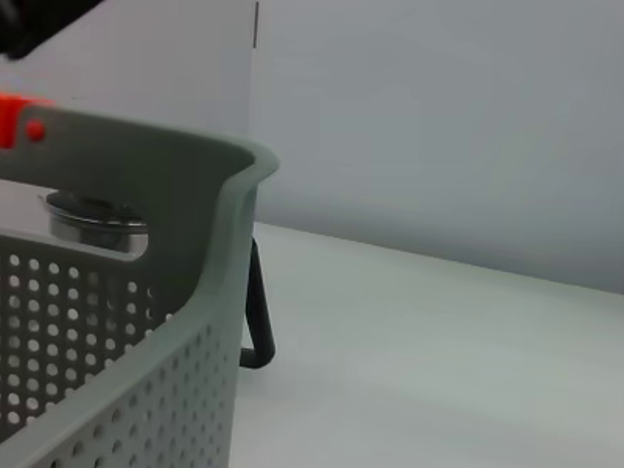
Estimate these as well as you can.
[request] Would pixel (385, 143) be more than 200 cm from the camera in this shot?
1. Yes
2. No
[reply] 2.
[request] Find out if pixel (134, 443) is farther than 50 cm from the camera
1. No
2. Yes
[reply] 1.
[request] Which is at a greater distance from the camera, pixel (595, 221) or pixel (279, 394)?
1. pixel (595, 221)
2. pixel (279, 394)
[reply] 1.
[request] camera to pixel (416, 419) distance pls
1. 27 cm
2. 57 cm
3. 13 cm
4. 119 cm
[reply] 2.
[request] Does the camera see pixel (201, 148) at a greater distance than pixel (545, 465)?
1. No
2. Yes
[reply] 1.
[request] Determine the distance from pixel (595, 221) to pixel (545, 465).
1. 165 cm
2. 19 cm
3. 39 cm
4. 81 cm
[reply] 3.
